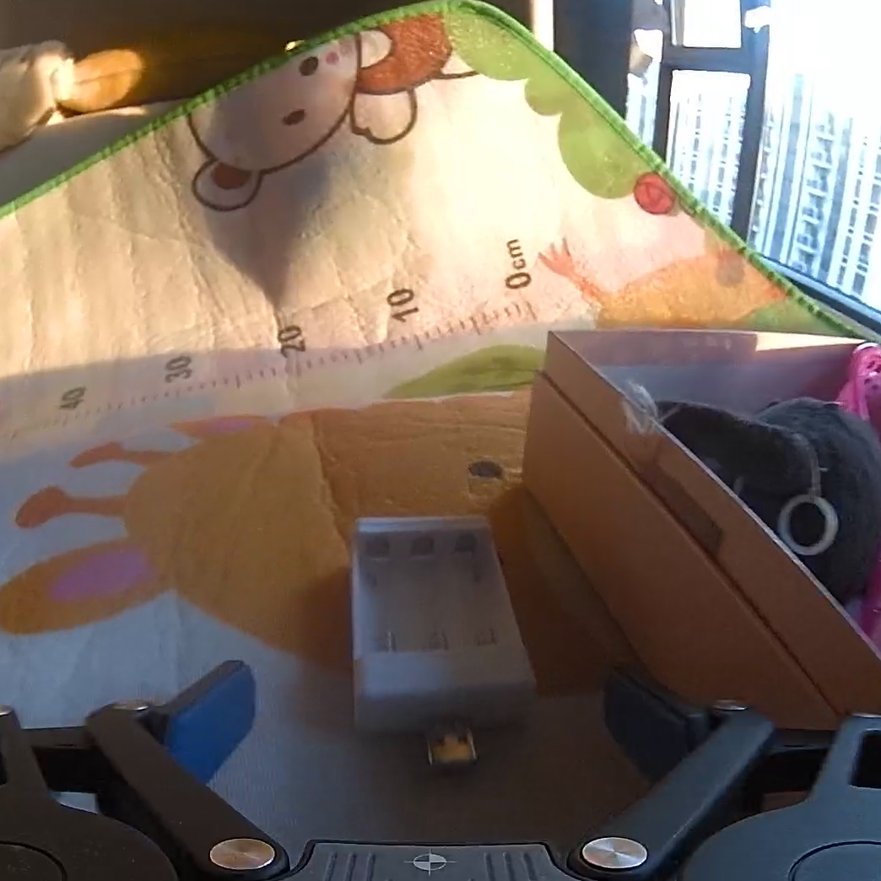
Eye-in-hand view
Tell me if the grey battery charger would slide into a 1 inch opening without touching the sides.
No.

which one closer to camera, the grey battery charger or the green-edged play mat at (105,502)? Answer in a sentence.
The nearer to the camera, of the grey battery charger and the green-edged play mat, is the grey battery charger.

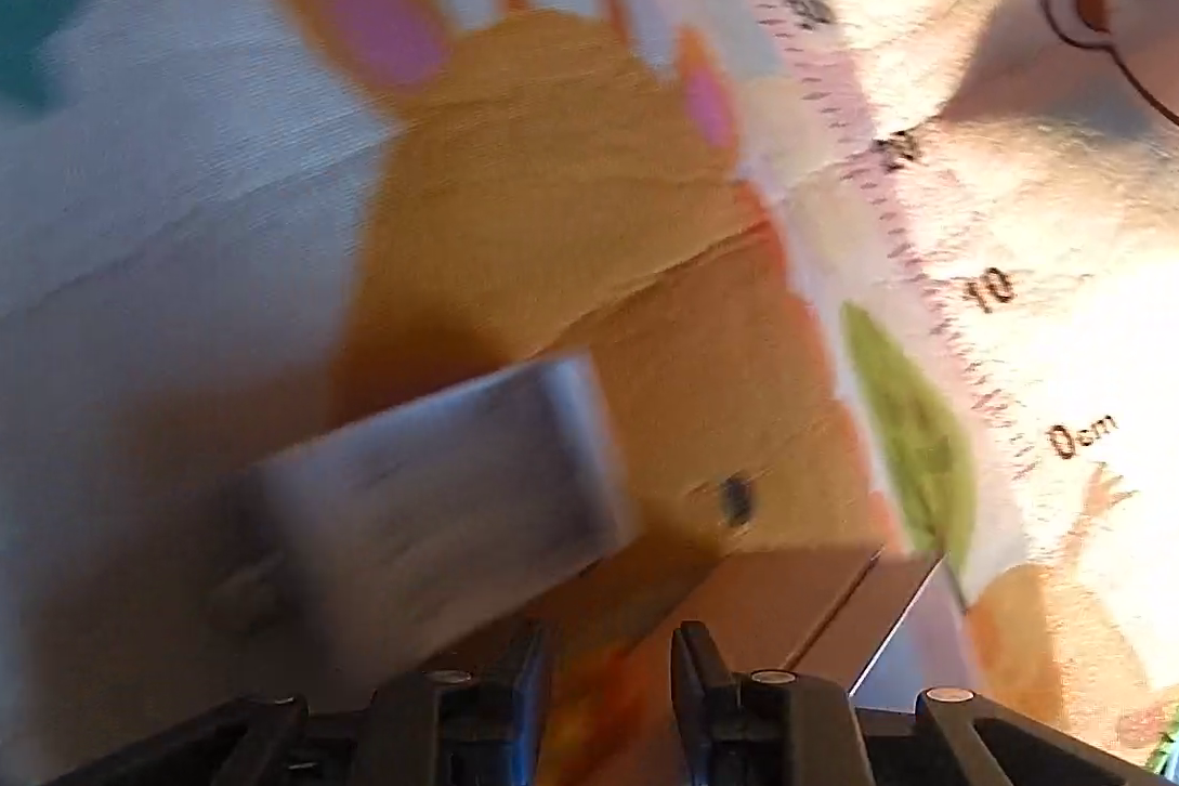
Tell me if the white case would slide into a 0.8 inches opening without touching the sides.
No.

